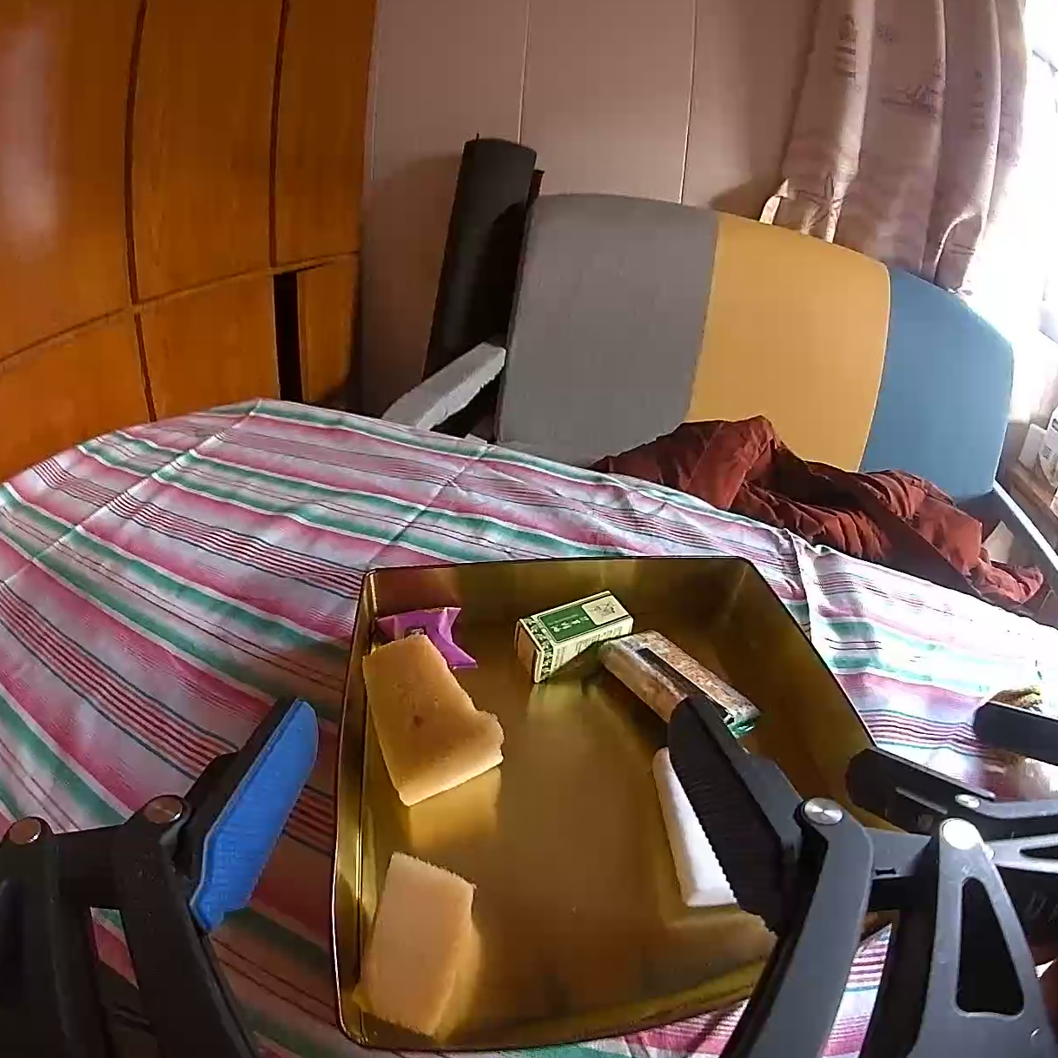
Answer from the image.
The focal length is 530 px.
Question: Which side should I shove the white block @ (690,850) from, right or left, so it slides out of the frame across the more distant side edge?
Answer: right

Question: To bring the yellow sponge horizontally closer to the white block @ (690,850), is moving it leftward in the image the wrong way?
Answer: yes

Question: To move the gold tin tray @ (348,780) off the picture by the shortest route, should it be slid left or right?
Answer: left

